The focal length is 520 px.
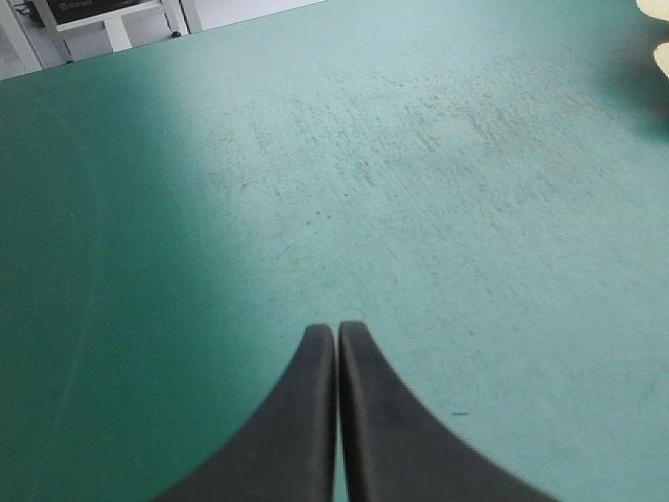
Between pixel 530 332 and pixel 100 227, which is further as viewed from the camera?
pixel 100 227

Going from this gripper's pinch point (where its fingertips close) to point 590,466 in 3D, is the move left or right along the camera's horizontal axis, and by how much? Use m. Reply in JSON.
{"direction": "right", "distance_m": 0.123}

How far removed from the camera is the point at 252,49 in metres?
0.651

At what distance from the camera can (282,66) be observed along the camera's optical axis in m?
0.607

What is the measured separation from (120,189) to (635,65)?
0.506 metres

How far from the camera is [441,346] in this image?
1.010 feet

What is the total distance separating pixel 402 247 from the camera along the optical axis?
37.1 cm

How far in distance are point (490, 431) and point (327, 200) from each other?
0.215m

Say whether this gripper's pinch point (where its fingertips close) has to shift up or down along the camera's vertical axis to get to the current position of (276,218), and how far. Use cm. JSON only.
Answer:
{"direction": "up", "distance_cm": 3.7}

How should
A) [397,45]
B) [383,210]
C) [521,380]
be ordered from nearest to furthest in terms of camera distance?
1. [521,380]
2. [383,210]
3. [397,45]

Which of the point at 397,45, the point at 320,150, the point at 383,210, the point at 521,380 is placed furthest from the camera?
the point at 397,45

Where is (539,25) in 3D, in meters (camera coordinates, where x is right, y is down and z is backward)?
(0.242, -0.231, -0.605)

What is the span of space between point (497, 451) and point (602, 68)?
41.7cm

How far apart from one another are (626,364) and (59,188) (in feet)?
1.522

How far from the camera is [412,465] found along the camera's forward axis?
0.212 feet

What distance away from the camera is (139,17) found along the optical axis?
276.3cm

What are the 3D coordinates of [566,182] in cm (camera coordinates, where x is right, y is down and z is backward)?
(18.1, -3.3, -40.2)

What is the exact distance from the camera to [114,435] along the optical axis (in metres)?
0.291

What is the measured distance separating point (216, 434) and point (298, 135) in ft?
0.965

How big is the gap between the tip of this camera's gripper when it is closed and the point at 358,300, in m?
0.222

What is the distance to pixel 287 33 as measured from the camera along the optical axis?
0.674 metres

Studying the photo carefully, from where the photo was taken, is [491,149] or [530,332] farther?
[491,149]

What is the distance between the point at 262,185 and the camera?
44.5cm

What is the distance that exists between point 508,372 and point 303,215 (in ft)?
0.628

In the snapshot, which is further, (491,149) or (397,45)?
(397,45)

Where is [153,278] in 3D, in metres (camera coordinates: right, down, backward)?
(-0.129, 0.039, -0.377)

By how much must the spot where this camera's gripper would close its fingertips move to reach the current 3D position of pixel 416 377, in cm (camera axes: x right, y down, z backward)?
(4.7, 5.5, -17.5)
